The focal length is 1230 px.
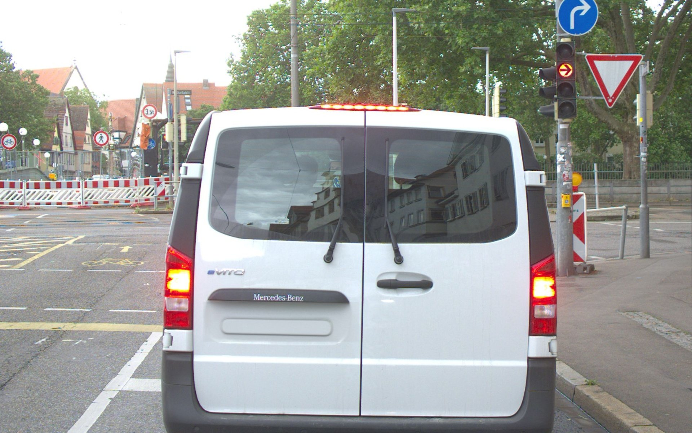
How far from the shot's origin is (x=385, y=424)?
548 cm

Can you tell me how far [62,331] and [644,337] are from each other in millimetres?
5469

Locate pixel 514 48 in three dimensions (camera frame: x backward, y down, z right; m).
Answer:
(-49.89, -6.56, 6.88)

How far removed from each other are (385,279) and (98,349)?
590cm

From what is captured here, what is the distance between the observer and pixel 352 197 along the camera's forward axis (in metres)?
5.50

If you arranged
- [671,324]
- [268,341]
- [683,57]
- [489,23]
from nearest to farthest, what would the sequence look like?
[268,341] → [671,324] → [489,23] → [683,57]

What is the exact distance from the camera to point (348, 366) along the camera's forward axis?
17.9 feet

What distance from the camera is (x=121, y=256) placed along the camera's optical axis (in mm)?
20874

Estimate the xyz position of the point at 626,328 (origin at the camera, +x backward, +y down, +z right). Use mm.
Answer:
(-12113, 1138, 2778)

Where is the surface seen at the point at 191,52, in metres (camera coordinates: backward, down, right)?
(-40.30, -5.16, -4.95)

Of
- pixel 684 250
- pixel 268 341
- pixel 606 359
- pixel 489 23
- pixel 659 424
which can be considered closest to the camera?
pixel 268 341

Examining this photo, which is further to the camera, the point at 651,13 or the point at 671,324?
the point at 651,13

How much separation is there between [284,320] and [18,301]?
939 centimetres

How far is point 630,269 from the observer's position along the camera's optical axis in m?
19.1

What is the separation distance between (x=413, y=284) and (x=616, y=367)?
4630 millimetres

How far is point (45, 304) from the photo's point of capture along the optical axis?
45.4 ft

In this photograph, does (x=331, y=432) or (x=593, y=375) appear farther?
(x=593, y=375)

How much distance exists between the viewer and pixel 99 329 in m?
11.9

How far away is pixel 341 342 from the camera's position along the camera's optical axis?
5.46 meters

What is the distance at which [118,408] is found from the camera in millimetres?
8234

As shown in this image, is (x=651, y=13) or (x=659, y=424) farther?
(x=651, y=13)

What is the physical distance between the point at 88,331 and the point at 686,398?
5.86m

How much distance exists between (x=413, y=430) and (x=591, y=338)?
6043 millimetres
